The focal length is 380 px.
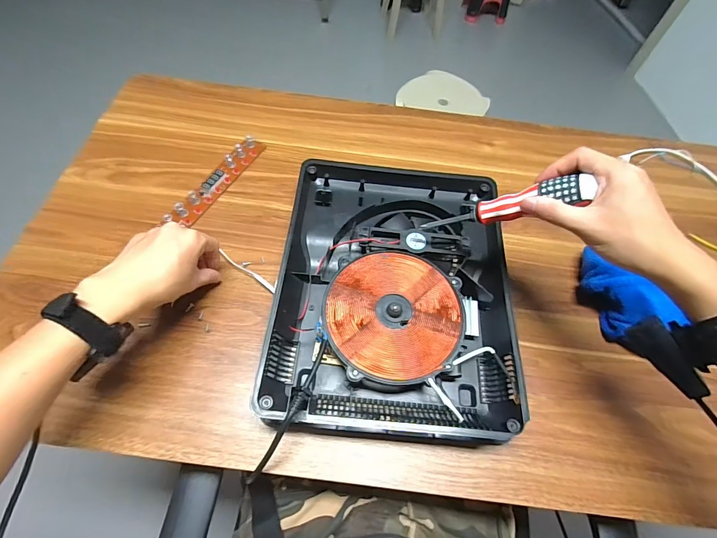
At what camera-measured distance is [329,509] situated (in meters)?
0.472

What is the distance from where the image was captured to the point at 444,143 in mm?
646

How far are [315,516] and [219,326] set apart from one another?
26.3 centimetres

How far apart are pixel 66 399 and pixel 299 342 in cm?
24.9

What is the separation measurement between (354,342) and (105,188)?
16.42 inches

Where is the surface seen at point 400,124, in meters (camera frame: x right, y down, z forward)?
(0.072, -0.251, 0.652)

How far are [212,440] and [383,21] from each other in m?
2.556

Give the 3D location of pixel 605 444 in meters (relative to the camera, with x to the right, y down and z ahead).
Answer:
(0.275, 0.195, 0.418)

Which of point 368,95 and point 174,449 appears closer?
point 174,449

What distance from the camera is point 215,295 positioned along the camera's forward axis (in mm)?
481

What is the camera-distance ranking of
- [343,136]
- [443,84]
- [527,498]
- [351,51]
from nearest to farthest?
[527,498]
[343,136]
[443,84]
[351,51]

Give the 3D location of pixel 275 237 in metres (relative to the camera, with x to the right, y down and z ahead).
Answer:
(-0.117, -0.044, 0.530)

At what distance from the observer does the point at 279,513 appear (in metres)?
0.469

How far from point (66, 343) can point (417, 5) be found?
2.666 meters

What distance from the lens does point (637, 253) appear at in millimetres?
312

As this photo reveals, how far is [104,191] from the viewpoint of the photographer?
1.718ft

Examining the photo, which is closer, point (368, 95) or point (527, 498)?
point (527, 498)

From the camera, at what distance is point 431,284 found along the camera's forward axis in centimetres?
44.2

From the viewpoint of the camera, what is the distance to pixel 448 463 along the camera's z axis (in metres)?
0.400

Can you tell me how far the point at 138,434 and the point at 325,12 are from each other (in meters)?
2.350

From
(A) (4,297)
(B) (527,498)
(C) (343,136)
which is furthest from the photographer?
(C) (343,136)

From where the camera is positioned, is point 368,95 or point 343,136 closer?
point 343,136

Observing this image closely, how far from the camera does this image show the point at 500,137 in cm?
66.2
